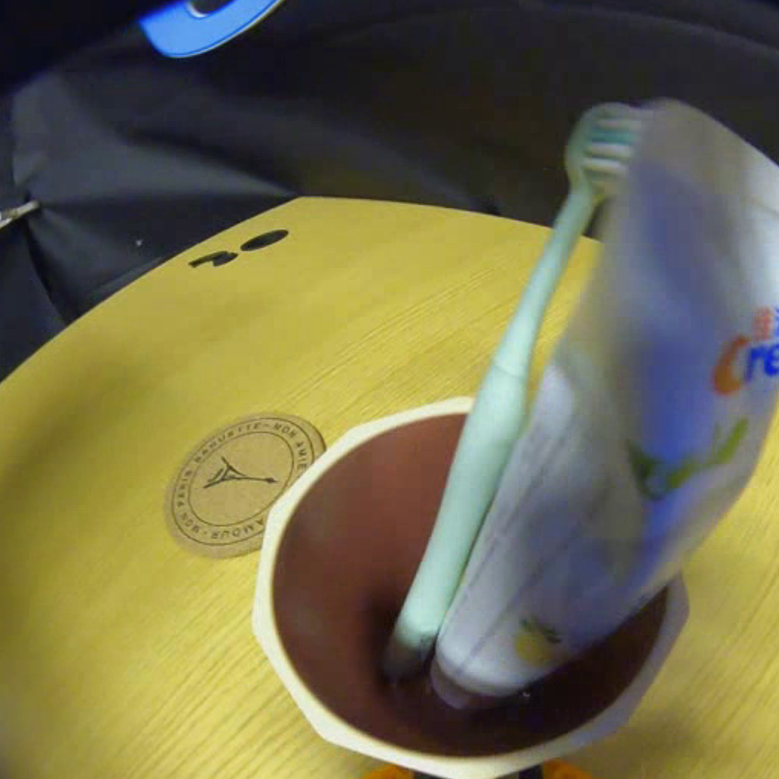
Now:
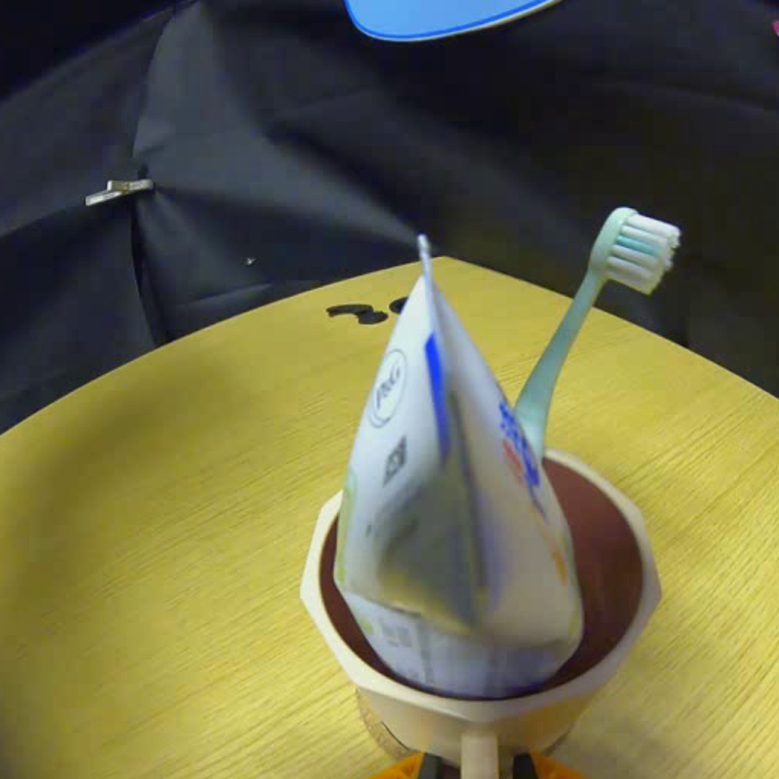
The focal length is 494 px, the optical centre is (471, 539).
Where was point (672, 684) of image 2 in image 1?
hidden
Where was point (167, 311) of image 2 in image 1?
[77, 304]
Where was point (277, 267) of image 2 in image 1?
[164, 241]
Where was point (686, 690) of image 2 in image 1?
hidden
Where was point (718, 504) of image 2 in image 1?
[489, 328]
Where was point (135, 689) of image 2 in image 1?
[56, 560]
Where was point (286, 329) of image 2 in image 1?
[166, 290]
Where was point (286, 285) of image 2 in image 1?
[171, 252]
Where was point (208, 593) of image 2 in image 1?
[101, 480]
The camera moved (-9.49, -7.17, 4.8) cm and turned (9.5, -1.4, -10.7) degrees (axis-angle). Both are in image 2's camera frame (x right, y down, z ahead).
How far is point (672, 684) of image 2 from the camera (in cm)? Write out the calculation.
Match in image 1: hidden, so can't triangulate
Depth by eye ≈ 17.9 cm
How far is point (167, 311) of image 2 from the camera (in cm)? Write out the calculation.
Match in image 1: (77, 304)
Lens distortion: too large to triangulate
Depth by eye ≈ 65.9 cm
